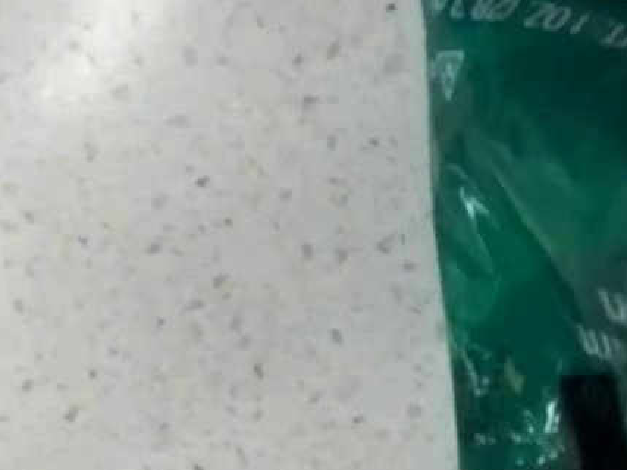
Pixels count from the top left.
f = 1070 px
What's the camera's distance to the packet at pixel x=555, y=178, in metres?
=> About 0.144 m from the camera.
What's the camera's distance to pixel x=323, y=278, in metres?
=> About 0.208 m from the camera.
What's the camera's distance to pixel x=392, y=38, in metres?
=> About 0.200 m from the camera.
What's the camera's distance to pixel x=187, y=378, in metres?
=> About 0.214 m from the camera.
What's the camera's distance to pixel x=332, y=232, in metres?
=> About 0.207 m from the camera.
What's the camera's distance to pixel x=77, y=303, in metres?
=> About 0.215 m from the camera.
